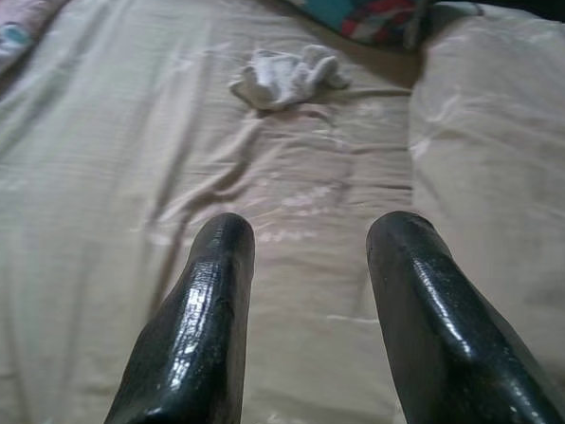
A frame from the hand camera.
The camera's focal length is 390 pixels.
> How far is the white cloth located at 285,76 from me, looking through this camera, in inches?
25.0 in
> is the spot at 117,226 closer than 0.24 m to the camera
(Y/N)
N
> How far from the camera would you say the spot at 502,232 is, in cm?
32.0 cm
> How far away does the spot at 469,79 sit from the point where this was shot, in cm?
49.7 cm
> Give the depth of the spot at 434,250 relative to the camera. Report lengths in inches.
3.1 in
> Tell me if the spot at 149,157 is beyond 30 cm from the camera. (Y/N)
Y
